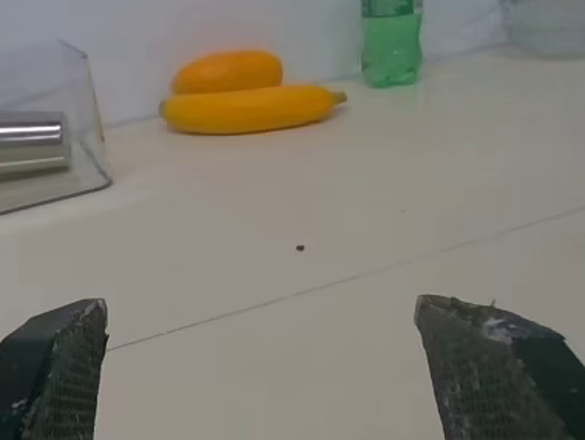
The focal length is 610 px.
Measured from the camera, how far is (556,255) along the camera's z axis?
1.000 feet

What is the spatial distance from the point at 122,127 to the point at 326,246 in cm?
35.3

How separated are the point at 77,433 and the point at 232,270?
23.2 centimetres

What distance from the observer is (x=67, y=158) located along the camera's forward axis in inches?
18.41

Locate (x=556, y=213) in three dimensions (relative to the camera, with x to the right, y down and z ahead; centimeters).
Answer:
(14.1, -0.2, 34.7)

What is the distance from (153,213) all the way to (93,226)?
39mm

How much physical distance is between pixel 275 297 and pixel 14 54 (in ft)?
1.35

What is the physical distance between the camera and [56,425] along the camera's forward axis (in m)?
0.07

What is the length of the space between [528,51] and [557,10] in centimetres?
5.4

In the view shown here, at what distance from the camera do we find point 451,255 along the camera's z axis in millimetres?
311

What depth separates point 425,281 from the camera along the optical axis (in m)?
0.29

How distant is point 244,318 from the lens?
269 millimetres

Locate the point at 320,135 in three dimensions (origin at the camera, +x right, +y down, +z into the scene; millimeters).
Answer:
(21, -70, 523)

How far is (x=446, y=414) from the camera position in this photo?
0.10m

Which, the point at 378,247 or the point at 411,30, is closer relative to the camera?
the point at 378,247

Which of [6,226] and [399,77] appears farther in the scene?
[399,77]

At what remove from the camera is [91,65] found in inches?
22.98

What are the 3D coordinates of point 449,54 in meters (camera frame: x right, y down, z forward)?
(0.184, -0.196, 0.766)

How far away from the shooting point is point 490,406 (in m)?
0.08
